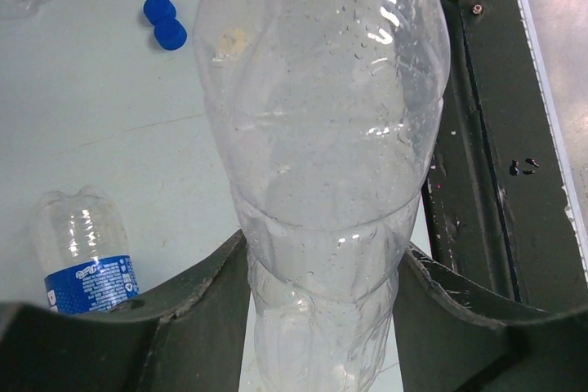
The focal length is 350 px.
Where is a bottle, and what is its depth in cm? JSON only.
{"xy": [80, 237], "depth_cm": 28.6}
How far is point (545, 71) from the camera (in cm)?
33.2
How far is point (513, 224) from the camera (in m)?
0.306
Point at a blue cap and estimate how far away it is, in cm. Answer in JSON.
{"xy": [169, 30], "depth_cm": 35.4}
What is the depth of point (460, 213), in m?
0.313
